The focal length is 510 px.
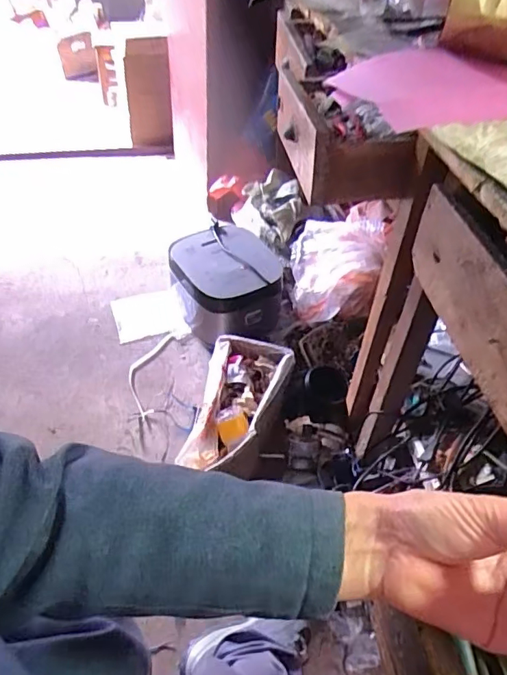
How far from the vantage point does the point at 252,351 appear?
1.204 meters

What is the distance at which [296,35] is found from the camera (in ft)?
3.291

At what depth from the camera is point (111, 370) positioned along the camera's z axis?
4.401 feet

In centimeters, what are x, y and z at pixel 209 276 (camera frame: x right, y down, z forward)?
(-10.6, -14.8, 124.2)

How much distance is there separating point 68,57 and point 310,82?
6.203 feet

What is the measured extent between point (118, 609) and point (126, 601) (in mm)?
14

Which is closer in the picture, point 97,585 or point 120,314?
point 97,585

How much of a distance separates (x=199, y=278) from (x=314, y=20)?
1.952ft

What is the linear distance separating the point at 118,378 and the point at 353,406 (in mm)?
607

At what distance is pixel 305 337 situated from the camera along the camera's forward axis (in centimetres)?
133.3

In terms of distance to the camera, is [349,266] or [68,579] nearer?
[68,579]

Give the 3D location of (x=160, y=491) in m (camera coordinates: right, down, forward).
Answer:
(-0.060, 0.100, 0.330)

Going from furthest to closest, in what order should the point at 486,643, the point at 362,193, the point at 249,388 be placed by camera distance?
the point at 249,388 > the point at 362,193 > the point at 486,643

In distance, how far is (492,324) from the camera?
0.548 meters

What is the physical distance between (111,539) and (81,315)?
48.32 inches

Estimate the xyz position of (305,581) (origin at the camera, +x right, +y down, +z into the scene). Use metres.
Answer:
(0.031, 0.148, 0.308)

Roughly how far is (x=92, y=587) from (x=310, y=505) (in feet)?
0.468

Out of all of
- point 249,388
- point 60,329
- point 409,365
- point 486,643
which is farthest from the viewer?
point 60,329

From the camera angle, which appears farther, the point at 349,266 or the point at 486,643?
the point at 349,266

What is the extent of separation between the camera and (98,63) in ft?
7.088

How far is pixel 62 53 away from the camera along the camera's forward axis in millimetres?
2247

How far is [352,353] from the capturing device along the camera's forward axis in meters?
1.296

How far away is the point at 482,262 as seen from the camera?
0.567m
